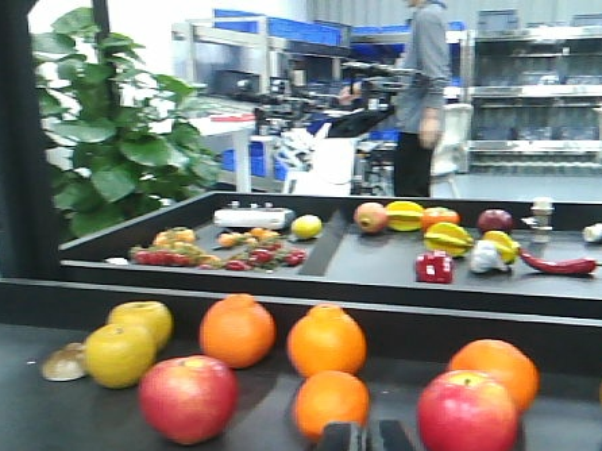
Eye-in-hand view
Q: First claim: the pinkish-red apple is nearer the camera than the plant. Second claim: the plant is nearer the camera than the pinkish-red apple. Which is true, the first claim or the second claim?
A: the first claim
Q: If the camera wanted to lean toward the plant, which way would it lean, left or right?
A: left
Q: Is the strip of image to the left of the pinkish-red apple narrower than the strip to its right?
A: yes
Q: If the camera were focused on the pinkish-red apple, would switching to the plant mean focusing farther away?
A: yes
Q: Reading the picture as a north-up map, is the plant further south than the pinkish-red apple?
A: no
